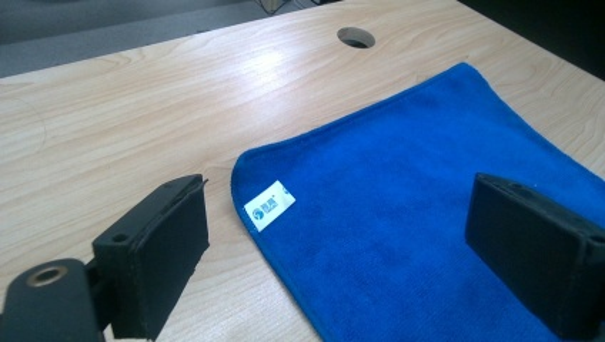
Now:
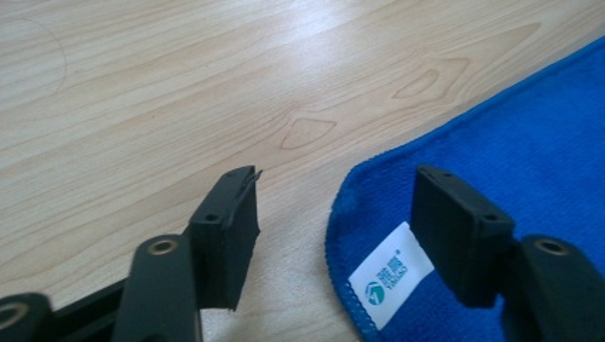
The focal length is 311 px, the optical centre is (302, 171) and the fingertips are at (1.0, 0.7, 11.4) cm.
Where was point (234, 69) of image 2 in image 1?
[169, 133]
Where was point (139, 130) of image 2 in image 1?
[99, 176]
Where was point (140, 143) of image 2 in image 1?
[99, 185]
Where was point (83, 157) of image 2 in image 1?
[58, 195]
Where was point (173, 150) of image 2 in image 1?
[122, 189]
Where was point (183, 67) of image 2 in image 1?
[132, 133]
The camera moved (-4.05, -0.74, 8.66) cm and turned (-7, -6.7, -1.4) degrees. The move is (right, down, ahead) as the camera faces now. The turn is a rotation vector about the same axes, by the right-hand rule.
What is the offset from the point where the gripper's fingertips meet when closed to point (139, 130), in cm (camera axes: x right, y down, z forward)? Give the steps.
In image 1: (99, 176)
Lens distortion: small
Corrected for the turn = (99, 176) rotated by (7, 6.7, 1.4) degrees = (147, 134)
Shift in x = 147 - 139 = 8 px, too small to triangulate
Depth: about 14.7 cm
Right of the camera = (x - centre x) * depth / focal length = (139 - 302) * 14.7 / 311 = -7.7 cm
Down from the camera = (y - centre y) * depth / focal length = (130 - 171) * 14.7 / 311 = -1.9 cm
Offset = (right, down, depth) - fingertips = (-7.7, -1.9, 14.7) - (1.0, 0.7, 11.4) = (-8.7, -2.6, 3.3) cm
If I closed now, would that point be between the fingertips? no
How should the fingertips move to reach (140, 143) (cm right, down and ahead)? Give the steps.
In image 1: (99, 185)
Lens distortion: small
Corrected for the turn = (99, 185) rotated by (7, 6.7, 1.4) degrees = (147, 143)
Shift in x = 147 - 140 = 7 px, too small to triangulate
Depth: about 14.3 cm
Right of the camera = (x - centre x) * depth / focal length = (140 - 302) * 14.3 / 311 = -7.4 cm
Down from the camera = (y - centre y) * depth / focal length = (143 - 171) * 14.3 / 311 = -1.3 cm
Offset = (right, down, depth) - fingertips = (-7.4, -1.3, 14.3) - (1.0, 0.7, 11.4) = (-8.4, -2.0, 2.9) cm
If I closed now, would that point be between the fingertips? no
